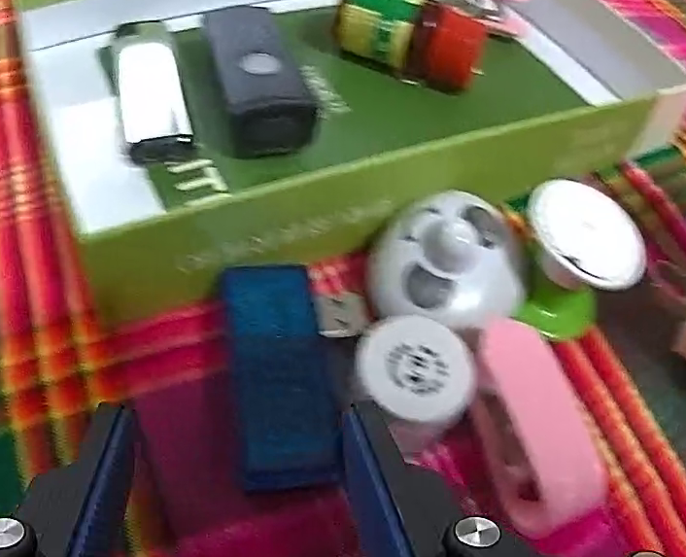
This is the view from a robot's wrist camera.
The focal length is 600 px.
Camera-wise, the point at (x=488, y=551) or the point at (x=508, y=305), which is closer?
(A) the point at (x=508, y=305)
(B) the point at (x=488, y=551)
B

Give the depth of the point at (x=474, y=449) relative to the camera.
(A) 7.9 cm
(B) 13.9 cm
B

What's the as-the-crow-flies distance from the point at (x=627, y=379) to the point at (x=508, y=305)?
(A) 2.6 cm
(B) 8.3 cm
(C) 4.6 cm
C

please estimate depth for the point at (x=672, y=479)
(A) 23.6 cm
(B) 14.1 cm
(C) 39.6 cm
B

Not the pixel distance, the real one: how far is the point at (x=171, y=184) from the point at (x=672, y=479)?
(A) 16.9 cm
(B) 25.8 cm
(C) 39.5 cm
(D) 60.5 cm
A

